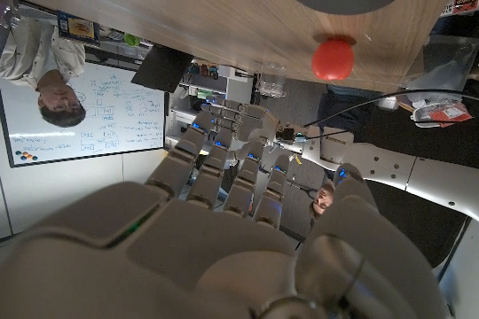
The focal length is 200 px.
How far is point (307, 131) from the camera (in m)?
0.411
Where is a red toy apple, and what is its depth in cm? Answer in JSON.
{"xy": [332, 58], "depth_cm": 28.2}
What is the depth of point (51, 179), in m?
1.720
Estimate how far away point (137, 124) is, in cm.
206.1
